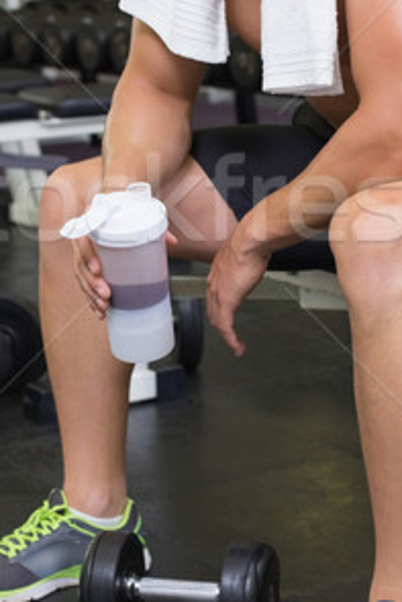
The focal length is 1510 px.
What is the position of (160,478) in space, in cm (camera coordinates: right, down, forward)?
(-5, 23, 194)

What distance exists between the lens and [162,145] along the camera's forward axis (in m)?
1.59

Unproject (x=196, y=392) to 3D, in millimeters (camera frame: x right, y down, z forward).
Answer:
(-6, 140, 2323)

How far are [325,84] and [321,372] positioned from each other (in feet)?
3.32

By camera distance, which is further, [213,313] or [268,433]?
[268,433]

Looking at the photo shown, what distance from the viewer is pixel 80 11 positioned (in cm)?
485

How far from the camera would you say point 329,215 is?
4.77ft

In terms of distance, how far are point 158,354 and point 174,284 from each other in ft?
0.77

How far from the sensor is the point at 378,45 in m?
1.34

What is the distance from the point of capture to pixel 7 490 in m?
1.91

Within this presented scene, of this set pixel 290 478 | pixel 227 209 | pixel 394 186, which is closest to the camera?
pixel 394 186

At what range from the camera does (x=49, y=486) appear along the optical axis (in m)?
1.93

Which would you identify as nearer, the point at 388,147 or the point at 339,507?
the point at 388,147

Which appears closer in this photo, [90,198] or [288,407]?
[90,198]

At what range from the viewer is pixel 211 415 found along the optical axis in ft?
7.24

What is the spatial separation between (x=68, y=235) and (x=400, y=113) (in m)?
0.32

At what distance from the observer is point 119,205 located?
4.45 feet

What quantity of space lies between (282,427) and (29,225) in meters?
1.58

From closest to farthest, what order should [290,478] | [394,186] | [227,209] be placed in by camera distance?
1. [394,186]
2. [227,209]
3. [290,478]

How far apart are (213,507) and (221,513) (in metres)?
0.02

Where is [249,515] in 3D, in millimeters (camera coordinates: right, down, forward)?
(58, 253, 1805)

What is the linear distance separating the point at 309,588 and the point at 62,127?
1712mm

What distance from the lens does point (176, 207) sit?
161cm
